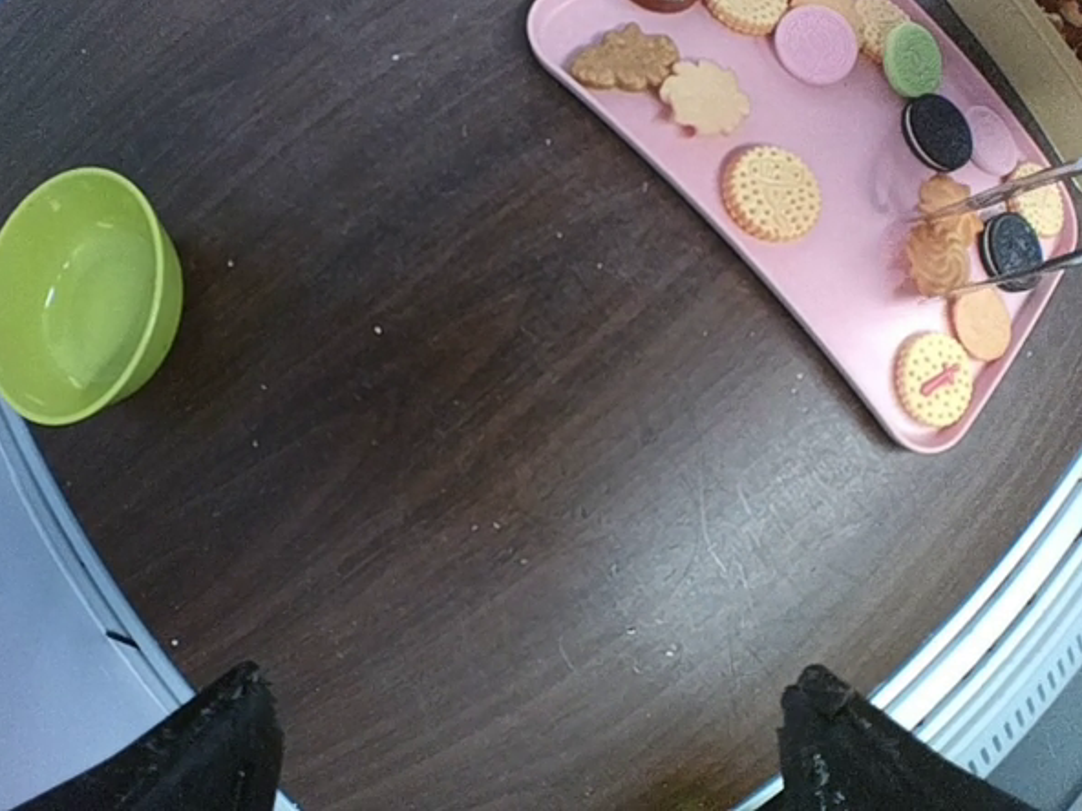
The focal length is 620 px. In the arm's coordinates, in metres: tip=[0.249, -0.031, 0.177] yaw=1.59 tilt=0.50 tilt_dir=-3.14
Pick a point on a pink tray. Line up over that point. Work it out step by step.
Pink tray: pixel (839, 280)
Going straight down, the gripper lands at: (528, 542)
Gap right in the picture ≈ 0.151 m
Gap up in the picture ≈ 0.121 m
Picture right, in the arm's axes = (cos(yaw), sin(yaw)) = (cos(1.59), sin(1.59)) = (-0.019, 1.000)
Picture up, in the arm's axes = (-sin(yaw), cos(yaw)) = (-1.000, -0.019)
Move = gap right · picture right + gap up · picture up = 0.151 · (-0.019, 1.000) + 0.121 · (-1.000, -0.019) = (-0.124, 0.149) m
Target = tip + move = (0.249, -0.031) + (-0.124, 0.149) = (0.125, 0.118) m
Length of the move = √((-0.124)² + 0.149²) = 0.194 m
Lined up already (within 0.02 m)? 0.194 ≥ 0.02, so no
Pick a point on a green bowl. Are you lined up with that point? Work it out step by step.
Green bowl: pixel (83, 280)
Going straight down, the gripper lands at: (528, 542)
Gap right in the picture ≈ -0.223 m
Gap up in the picture ≈ 0.119 m
Picture right, in the arm's axes = (cos(yaw), sin(yaw)) = (cos(1.59), sin(1.59)) = (-0.019, 1.000)
Picture up, in the arm's axes = (-sin(yaw), cos(yaw)) = (-1.000, -0.019)
Move = gap right · picture right + gap up · picture up = -0.223 · (-0.019, 1.000) + 0.119 · (-1.000, -0.019) = (-0.115, -0.225) m
Target = tip + move = (0.249, -0.031) + (-0.115, -0.225) = (0.134, -0.256) m
Length of the move = √((-0.115)² + (-0.225)²) = 0.253 m
Lined up (within 0.02 m)? 0.253 ≥ 0.02, so no
